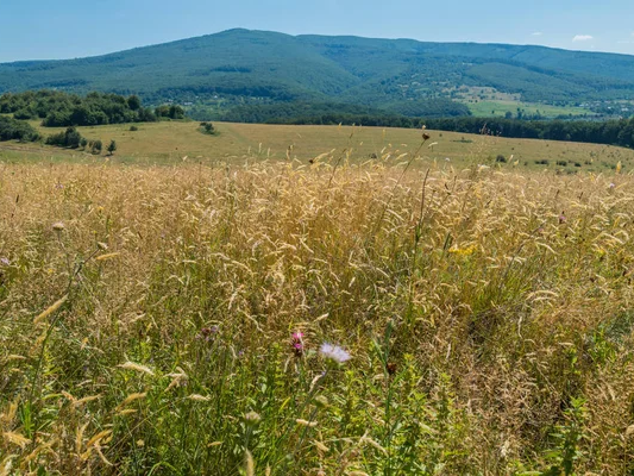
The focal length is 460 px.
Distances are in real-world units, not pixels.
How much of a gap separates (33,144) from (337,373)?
61.1 m

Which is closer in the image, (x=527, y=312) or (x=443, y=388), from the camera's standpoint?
(x=443, y=388)

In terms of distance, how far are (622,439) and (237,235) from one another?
2773 millimetres

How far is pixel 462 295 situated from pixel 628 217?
2128 mm

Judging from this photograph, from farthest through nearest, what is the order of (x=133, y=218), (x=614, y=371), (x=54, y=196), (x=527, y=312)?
(x=54, y=196)
(x=133, y=218)
(x=527, y=312)
(x=614, y=371)

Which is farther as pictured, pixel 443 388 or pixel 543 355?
pixel 543 355

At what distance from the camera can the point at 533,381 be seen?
271 centimetres

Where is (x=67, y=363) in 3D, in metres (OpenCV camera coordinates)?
(-1.49, 0.75, 2.78)

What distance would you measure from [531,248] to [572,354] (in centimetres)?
150

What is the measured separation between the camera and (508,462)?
201cm

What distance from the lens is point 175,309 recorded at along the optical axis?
2959 millimetres

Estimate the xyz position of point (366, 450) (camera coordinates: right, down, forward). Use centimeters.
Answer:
(23, 96, 209)

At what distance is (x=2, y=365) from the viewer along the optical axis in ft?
7.29

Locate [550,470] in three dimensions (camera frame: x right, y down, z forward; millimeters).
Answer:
(947, 945, 1874)

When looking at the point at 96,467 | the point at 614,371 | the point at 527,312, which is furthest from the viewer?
the point at 527,312

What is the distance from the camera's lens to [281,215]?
4.01 m

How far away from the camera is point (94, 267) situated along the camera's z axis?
3.59 metres

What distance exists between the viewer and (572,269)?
3797 millimetres

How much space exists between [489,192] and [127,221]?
4133 millimetres

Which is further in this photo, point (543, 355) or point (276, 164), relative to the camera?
point (276, 164)

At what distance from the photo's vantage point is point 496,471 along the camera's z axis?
1.96 m

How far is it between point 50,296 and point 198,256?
41.5 inches

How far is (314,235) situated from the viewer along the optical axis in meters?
4.11
